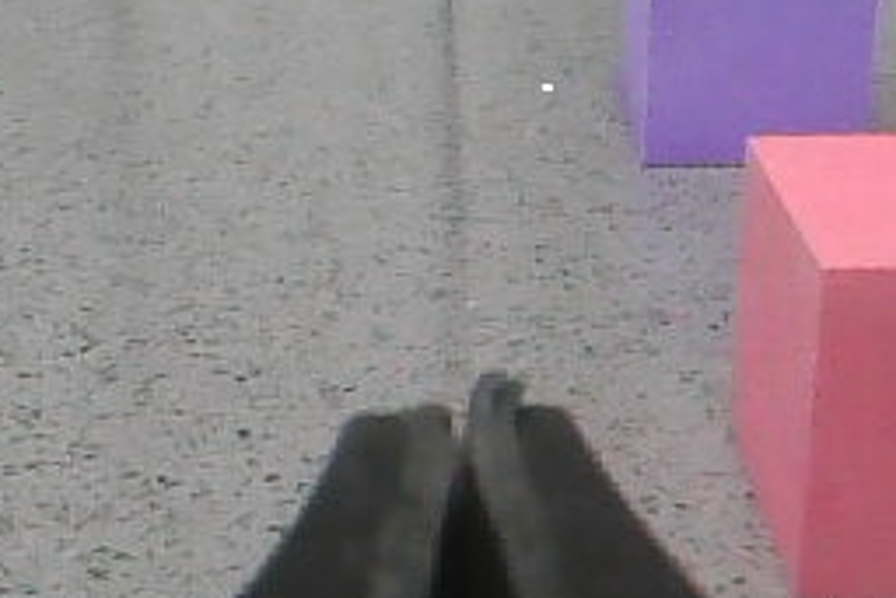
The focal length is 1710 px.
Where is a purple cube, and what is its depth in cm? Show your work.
Pixel: (750, 1)
Edges: (628, 33), (873, 33)
Span in the image = 873 − 628 = 245 px
Real span ≈ 6.5 cm
Depth = focal length × real span / span in the image = 1710 × 6.5 / 245 = 45.4 cm
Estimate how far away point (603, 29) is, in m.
0.598
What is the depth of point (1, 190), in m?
0.455
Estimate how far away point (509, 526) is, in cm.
10.0
